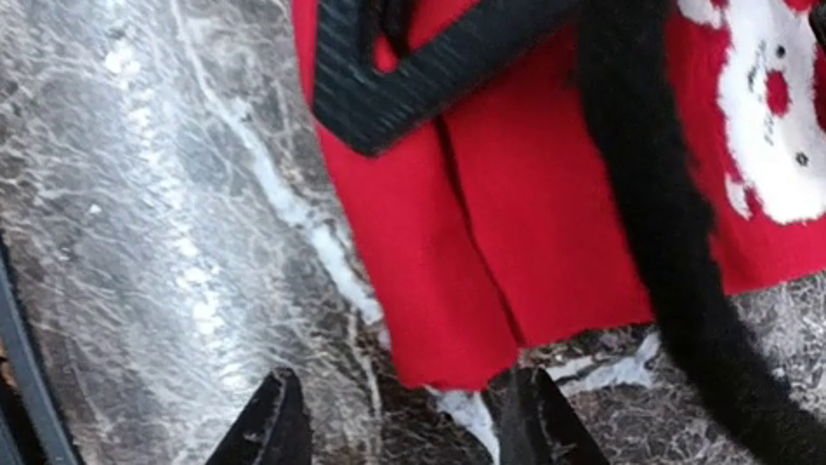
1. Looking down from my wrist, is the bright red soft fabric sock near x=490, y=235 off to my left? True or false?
False.
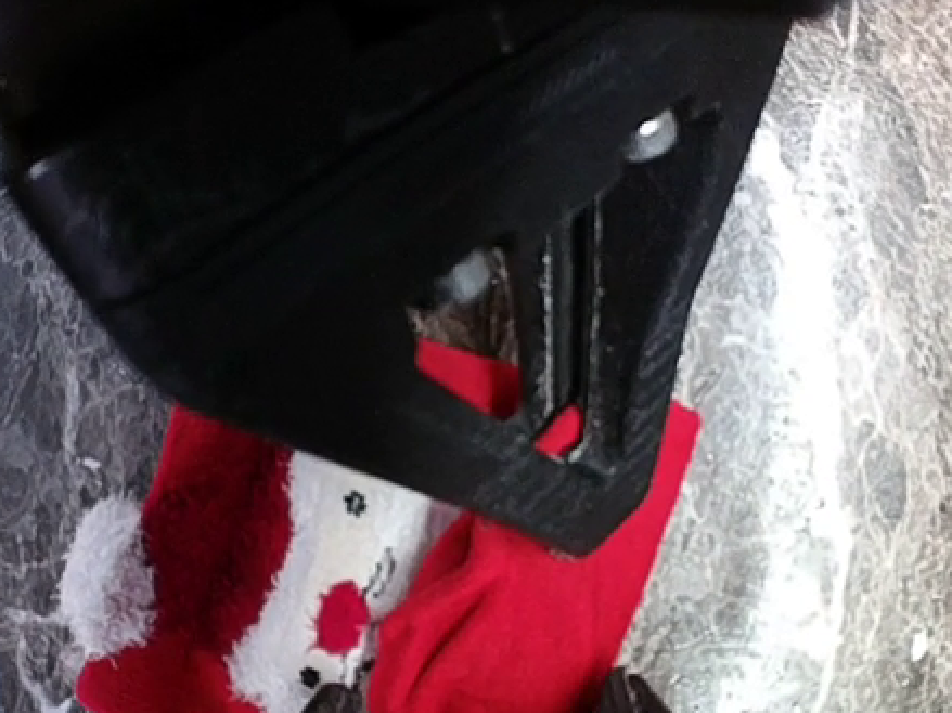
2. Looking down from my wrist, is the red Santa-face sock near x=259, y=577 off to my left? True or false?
True.
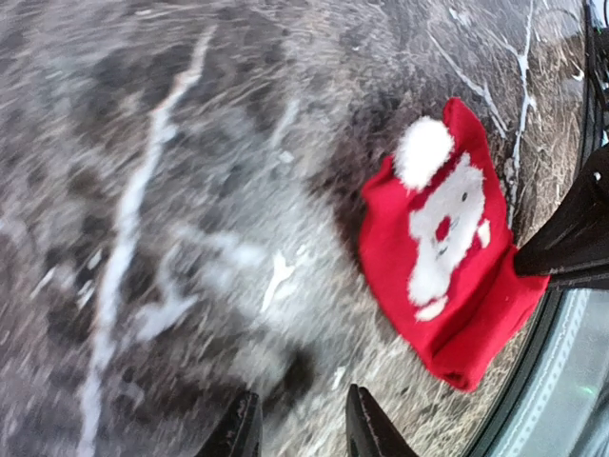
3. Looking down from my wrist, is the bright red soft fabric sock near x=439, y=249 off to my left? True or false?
False.
